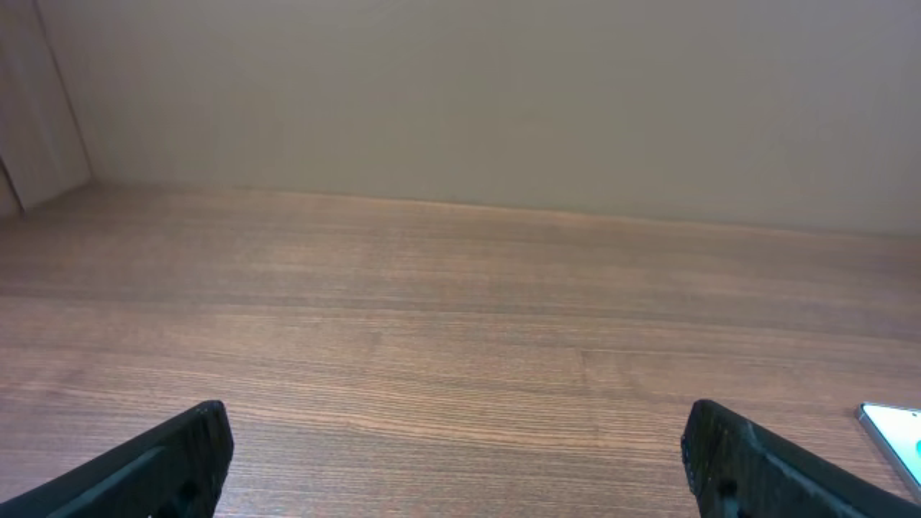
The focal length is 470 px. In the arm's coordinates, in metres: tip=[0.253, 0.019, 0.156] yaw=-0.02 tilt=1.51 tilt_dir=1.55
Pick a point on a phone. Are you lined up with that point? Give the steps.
Phone: at (890, 423)
Where the gripper would land if lowered straight down: below the picture
Error right in the picture ≈ 0.313 m
Error up in the picture ≈ 0.163 m
Picture right, in the arm's axes = (cos(yaw), sin(yaw)) = (cos(-0.02), sin(-0.02)) = (1.000, -0.020)
Picture up, in the arm's axes = (-sin(yaw), cos(yaw)) = (0.020, 1.000)
Move = error right × picture right + error up × picture up = 0.313 × (1.000, -0.020) + 0.163 × (0.020, 1.000) = (0.316, 0.157) m
Target = tip + move = (0.253, 0.019) + (0.316, 0.157) = (0.569, 0.176) m
Distance to move = √(0.316² + 0.157²) = 0.353 m
Lined up (within 0.02 m)? 0.353 ≥ 0.02, so no
